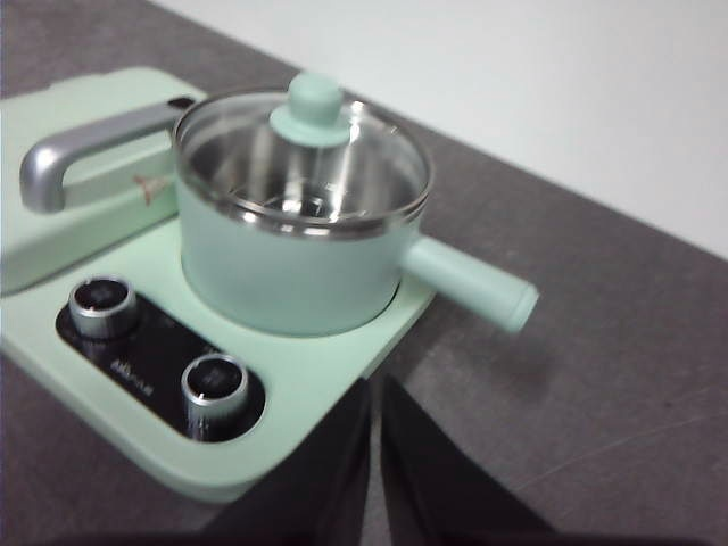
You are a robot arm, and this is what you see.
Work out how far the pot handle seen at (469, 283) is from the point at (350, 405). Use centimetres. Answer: Best guess: 20.4 centimetres.
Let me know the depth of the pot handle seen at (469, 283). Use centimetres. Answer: Approximately 29.8 centimetres.
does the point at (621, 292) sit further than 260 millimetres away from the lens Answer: Yes.
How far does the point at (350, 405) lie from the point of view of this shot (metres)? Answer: The camera is 0.104 metres from the point at (350, 405).
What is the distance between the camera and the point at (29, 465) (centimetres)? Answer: 28.2 centimetres from the camera.
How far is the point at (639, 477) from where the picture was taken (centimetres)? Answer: Roughly 35.7 centimetres from the viewpoint.
